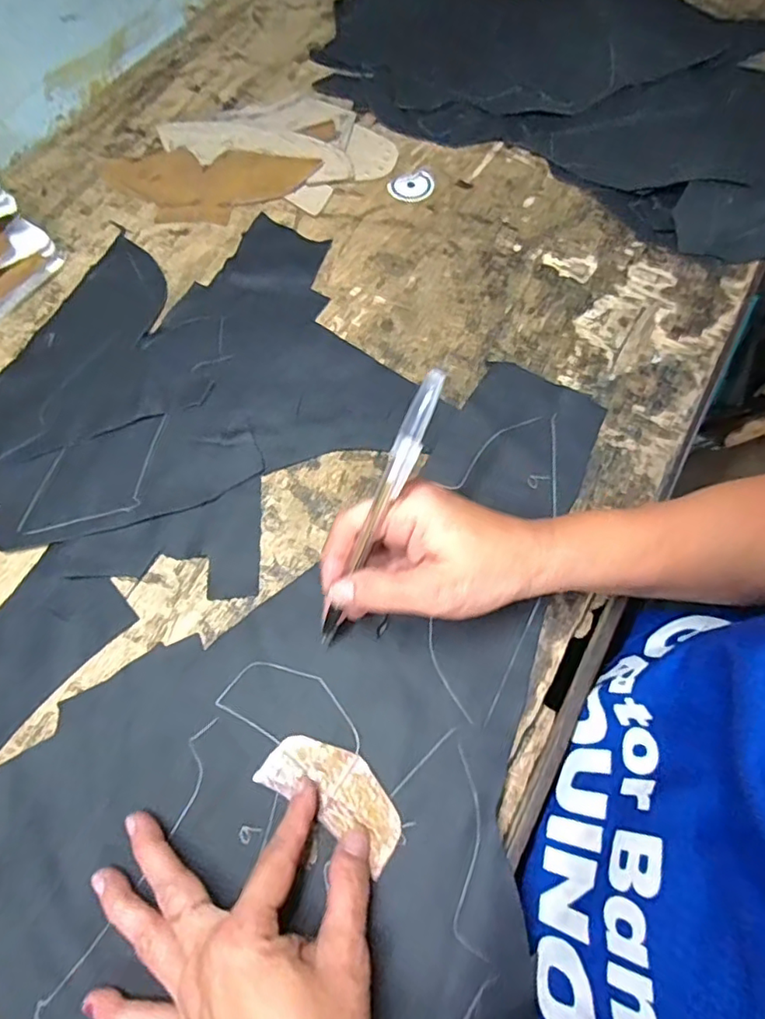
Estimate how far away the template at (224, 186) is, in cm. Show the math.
Opposite edges: (100, 168), (309, 177)
Real size across the view ≈ 18.2 cm
Apparent size = √((309 - 100)² + (177 - 168)²) = 209 px
Focal length ≈ 570 px
Distance = focal length · real size / apparent size = 570 · 18.2 / 209 = 49.6 cm
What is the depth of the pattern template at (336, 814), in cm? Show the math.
Opposite edges: (277, 745), (398, 843)
Real size across the view ≈ 8.0 cm
Apparent size = √((398 - 277)² + (843 - 745)²) = 156 px
Distance = focal length · real size / apparent size = 570 · 8.0 / 156 = 29.2 cm
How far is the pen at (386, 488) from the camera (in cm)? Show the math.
Opposite edges: (438, 368), (329, 642)
Real size across the view ≈ 14.2 cm
Apparent size = √((438 - 329)² + (642 - 368)²) = 295 px
Distance = focal length · real size / apparent size = 570 · 14.2 / 295 = 27.4 cm
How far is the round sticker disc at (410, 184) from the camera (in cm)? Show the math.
Opposite edges: (388, 193), (434, 180)
Real size across the view ≈ 4.1 cm
Apparent size = √((434 - 388)² + (193 - 180)²) = 48 px
Distance = focal length · real size / apparent size = 570 · 4.1 / 48 = 48.7 cm
